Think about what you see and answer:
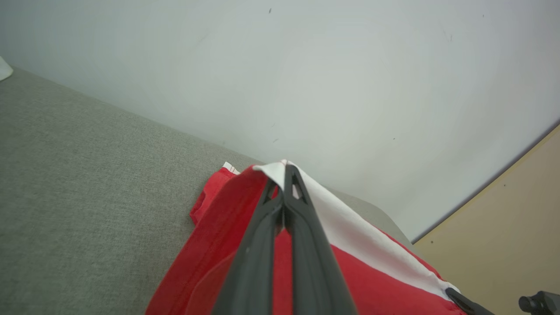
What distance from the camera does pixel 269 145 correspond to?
569 mm

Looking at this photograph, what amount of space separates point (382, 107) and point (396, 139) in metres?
0.134

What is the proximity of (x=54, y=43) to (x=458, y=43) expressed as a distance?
858mm

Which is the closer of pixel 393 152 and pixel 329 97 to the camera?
pixel 329 97

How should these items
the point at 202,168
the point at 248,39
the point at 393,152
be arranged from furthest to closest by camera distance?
the point at 393,152 > the point at 248,39 > the point at 202,168

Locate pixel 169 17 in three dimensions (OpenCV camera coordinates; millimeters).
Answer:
(-198, -271, 369)

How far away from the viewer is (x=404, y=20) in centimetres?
45.8

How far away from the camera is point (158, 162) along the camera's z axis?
0.267 m

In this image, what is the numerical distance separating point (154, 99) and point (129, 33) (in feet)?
0.394

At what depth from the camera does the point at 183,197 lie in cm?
24.3

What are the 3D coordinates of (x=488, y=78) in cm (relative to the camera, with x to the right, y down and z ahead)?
(62.2, -26.7, 58.9)

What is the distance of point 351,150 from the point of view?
0.633 meters

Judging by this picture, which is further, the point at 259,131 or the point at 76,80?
the point at 259,131

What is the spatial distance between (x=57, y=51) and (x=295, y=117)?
1.554 ft

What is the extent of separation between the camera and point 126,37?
361 mm

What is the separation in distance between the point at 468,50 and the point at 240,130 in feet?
2.068

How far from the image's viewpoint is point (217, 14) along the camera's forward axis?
1.285ft

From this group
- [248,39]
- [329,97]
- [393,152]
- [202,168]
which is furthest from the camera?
[393,152]

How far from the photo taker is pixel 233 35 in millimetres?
418

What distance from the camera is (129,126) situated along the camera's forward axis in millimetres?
289

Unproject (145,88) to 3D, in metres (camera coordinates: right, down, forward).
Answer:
(-0.266, -0.159, 0.413)

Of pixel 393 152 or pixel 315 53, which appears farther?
pixel 393 152

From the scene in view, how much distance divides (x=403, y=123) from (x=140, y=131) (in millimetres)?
656
